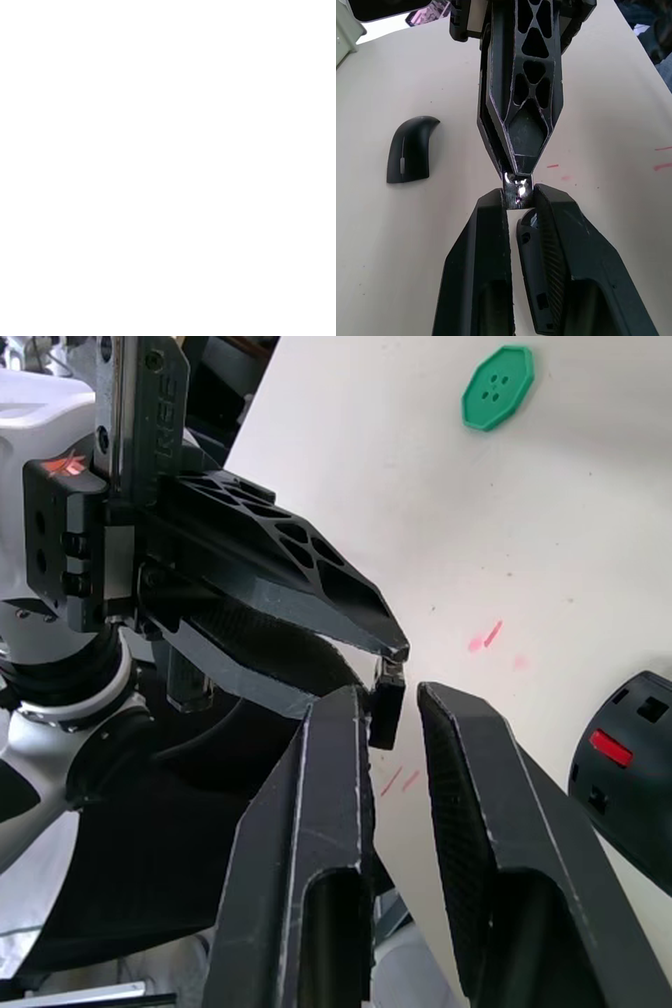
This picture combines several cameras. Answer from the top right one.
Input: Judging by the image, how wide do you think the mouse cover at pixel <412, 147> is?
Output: 49 millimeters
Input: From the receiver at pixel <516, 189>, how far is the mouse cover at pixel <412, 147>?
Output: 261 millimeters
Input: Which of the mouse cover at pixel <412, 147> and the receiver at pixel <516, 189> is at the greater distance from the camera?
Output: The mouse cover
